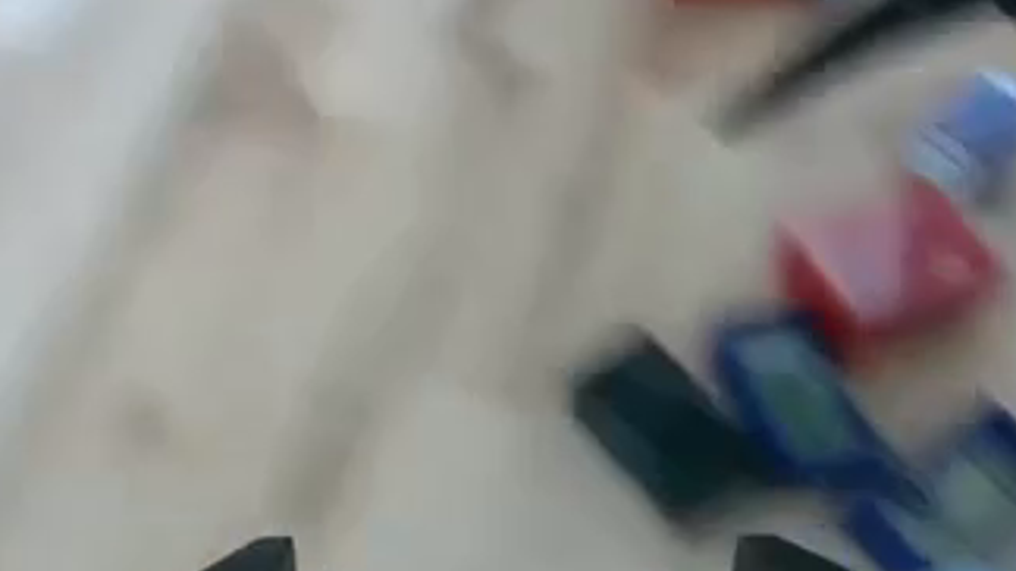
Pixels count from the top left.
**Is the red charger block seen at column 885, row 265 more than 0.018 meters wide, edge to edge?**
Yes.

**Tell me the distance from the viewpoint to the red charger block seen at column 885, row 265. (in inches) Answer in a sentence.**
Relative to the camera, the red charger block seen at column 885, row 265 sits at a depth of 13.0 inches.

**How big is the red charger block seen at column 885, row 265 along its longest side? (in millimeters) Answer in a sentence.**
At its longest, the red charger block seen at column 885, row 265 measures roughly 63 millimeters.

